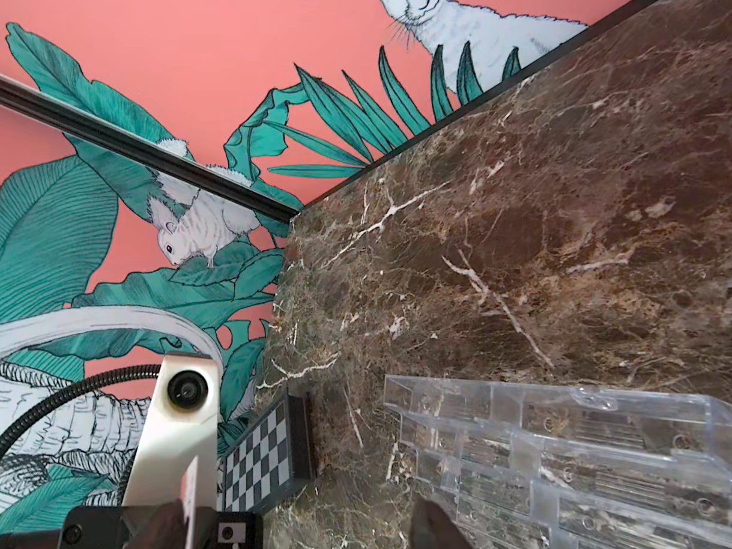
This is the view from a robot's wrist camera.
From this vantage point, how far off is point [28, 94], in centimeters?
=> ~63.2 centimeters
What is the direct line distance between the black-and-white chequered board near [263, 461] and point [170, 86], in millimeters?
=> ~561 millimeters
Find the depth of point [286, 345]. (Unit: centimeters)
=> ~73.0 centimeters
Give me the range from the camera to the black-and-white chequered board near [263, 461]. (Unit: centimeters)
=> ~59.5 centimeters
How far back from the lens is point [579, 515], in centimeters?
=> ~29.9 centimeters
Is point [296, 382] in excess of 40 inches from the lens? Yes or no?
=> no
